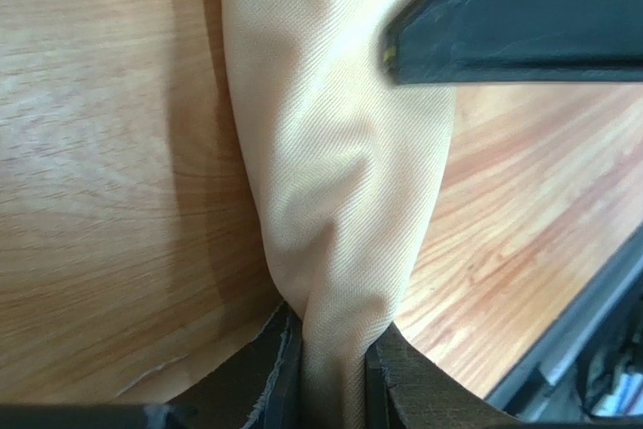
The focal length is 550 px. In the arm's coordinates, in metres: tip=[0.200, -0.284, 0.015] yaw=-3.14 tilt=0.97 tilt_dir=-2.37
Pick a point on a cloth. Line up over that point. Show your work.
Cloth: pixel (345, 121)
Where the gripper would land: (303, 299)
Error right in the picture ≈ -0.012 m (as if seen from straight overhead; perspective puts the point's pixel right of the landing spot)
Error up in the picture ≈ 0.051 m
Picture right, in the arm's axes = (cos(yaw), sin(yaw)) = (cos(-3.14), sin(-3.14)) = (-1.000, -0.002)
Picture up, in the arm's axes = (-sin(yaw), cos(yaw)) = (0.002, -1.000)
Move = error right × picture right + error up × picture up = -0.012 × (-1.000, -0.002) + 0.051 × (0.002, -1.000) = (0.012, -0.051) m
Goal = tip + move = (0.200, -0.284) + (0.012, -0.051) = (0.212, -0.335) m
Length of the move = √(0.012² + (-0.051)²) = 0.052 m
Lined up before moving (within 0.02 m)? 0.052 ≥ 0.02, so no
